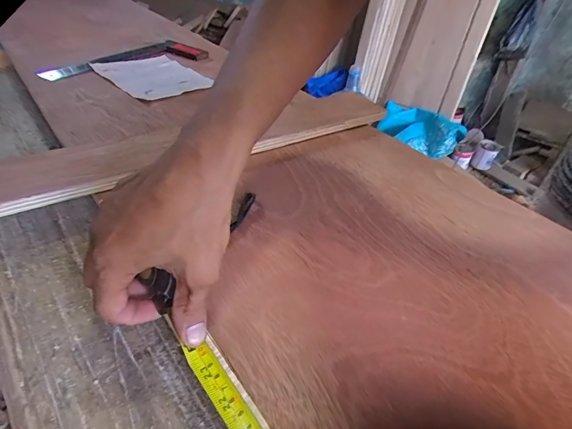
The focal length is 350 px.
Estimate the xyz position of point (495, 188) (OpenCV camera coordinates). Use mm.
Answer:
(1198, -147, 1992)

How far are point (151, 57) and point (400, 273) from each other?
67.6 centimetres

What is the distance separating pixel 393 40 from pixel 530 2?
2.150 ft

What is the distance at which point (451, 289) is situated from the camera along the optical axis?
12.69 inches

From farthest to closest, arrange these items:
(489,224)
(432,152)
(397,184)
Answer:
(432,152)
(397,184)
(489,224)

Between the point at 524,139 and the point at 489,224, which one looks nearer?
the point at 489,224

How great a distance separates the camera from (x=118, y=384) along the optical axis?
0.277 m

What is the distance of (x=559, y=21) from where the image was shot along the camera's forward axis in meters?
1.701

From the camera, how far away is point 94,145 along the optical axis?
43.5cm

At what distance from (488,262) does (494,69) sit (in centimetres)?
218.1

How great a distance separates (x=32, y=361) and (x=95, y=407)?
2.84 inches

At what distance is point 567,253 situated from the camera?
14.95 inches

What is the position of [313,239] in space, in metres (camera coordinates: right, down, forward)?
(0.028, 0.026, 0.359)

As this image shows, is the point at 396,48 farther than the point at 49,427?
Yes

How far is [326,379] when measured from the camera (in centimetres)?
25.0

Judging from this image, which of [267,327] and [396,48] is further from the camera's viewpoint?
[396,48]

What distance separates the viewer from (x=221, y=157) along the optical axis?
22.2 centimetres

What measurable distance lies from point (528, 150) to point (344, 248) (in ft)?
7.014

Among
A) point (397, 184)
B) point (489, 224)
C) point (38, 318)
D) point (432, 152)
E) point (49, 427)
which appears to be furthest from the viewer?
point (432, 152)

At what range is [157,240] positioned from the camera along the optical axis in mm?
218

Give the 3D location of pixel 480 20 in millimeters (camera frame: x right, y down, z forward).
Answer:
(968, -965, 1735)

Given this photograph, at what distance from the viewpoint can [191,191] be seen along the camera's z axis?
0.219m

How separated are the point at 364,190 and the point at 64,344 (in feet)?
1.135
